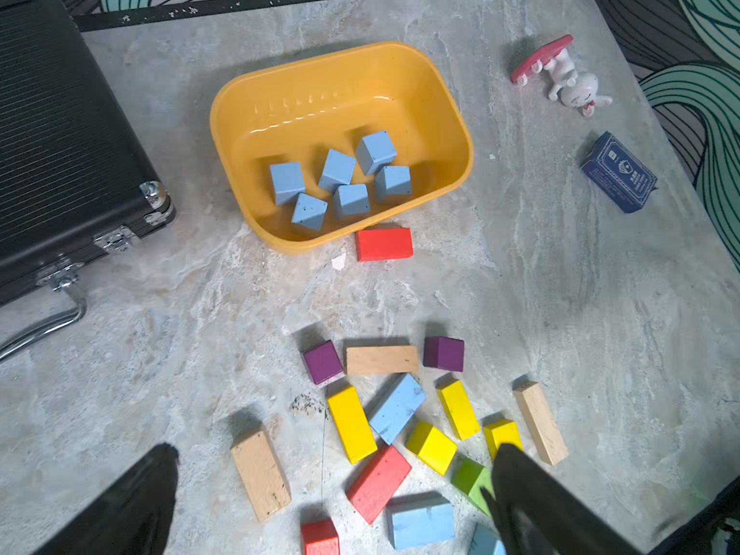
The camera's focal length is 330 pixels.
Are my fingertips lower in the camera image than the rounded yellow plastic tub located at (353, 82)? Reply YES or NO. YES
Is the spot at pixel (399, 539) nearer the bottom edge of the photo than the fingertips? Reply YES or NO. YES
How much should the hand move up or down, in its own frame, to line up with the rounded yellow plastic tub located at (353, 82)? 10.0 cm up
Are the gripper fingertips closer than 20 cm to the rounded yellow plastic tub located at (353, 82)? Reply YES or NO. NO
